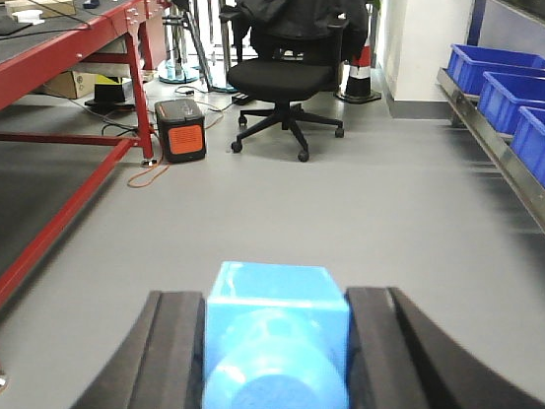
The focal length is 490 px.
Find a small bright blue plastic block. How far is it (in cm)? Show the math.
Pixel: (277, 317)
Opposite edges: (205, 346), (346, 353)
Span in the image = √((346 - 205)² + (353 - 346)²) = 141 px
True span ≈ 2.8 cm
Depth = focal length × true span / span in the image = 490 × 2.8 / 141 = 9.7 cm
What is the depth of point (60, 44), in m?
1.622
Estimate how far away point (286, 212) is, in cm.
212.6
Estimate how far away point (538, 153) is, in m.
1.642
